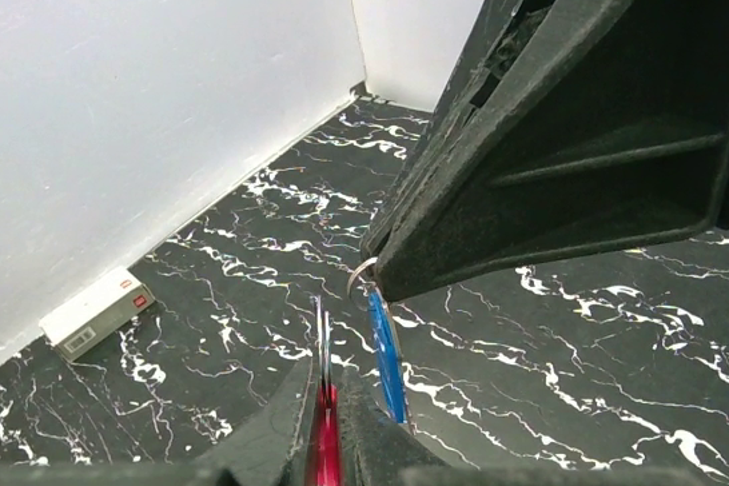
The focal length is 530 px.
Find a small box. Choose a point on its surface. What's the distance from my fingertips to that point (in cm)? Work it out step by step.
Where the fingertips would meet: pixel (328, 376), depth ≈ 14.9 cm
Small box: pixel (98, 318), depth ≈ 56.9 cm
Ahead = object depth - fingertip depth = 56.9 - 14.9 = 42.0 cm
Right of the fingertips ≈ -25.6 cm
Down from the fingertips ≈ -0.9 cm
Distance = sqrt(ahead^2 + right^2 + down^2) = sqrt(42.0^2 + (-25.6)^2 + (-0.9)^2) = 49.2 cm
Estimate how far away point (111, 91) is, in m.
0.612
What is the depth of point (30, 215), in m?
0.597
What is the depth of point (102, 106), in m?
0.610
